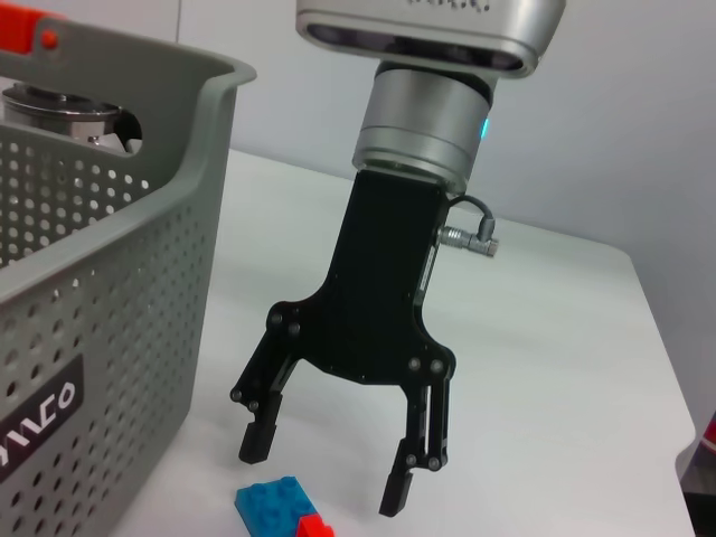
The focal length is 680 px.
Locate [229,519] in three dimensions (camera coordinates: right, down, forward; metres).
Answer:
(-0.056, 0.115, 0.319)

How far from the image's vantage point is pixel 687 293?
83.0 cm

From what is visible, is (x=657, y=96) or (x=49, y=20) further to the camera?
(x=657, y=96)

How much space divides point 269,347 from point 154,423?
6.1 cm

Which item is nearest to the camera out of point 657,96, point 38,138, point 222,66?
point 222,66

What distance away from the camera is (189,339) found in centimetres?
33.1

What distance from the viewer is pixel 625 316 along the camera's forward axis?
64.0 centimetres

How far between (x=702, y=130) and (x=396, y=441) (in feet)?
1.89

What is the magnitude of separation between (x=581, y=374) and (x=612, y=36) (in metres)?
0.42

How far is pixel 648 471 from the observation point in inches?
16.66

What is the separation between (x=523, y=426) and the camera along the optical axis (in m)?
0.44

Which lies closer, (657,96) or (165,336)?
(165,336)

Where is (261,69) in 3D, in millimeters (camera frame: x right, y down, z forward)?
(-111, -254, 857)

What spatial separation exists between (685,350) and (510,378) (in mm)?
475

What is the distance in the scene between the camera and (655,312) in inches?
33.33

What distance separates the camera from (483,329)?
55.4 centimetres

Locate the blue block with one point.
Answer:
(271,499)

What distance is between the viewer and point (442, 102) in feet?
0.94
